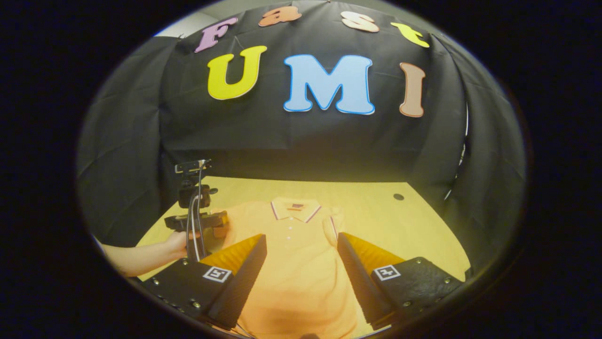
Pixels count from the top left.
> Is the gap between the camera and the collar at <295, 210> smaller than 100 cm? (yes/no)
yes
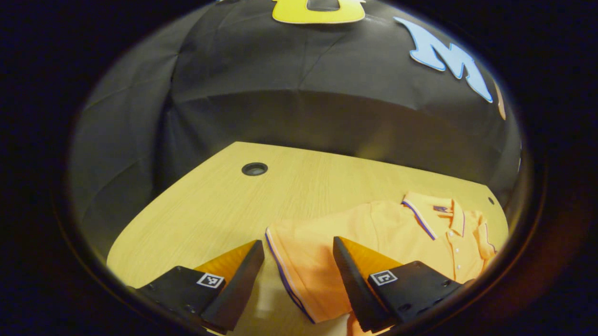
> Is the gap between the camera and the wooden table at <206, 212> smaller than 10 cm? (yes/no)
no
